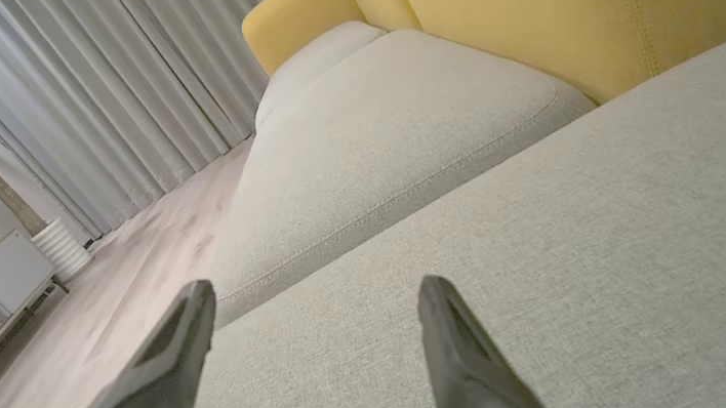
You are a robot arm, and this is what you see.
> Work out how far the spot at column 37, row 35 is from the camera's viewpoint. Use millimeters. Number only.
3312
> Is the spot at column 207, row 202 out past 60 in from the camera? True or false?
true
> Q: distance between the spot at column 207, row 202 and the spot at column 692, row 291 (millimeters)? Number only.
2675
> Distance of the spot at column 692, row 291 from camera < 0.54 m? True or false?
true
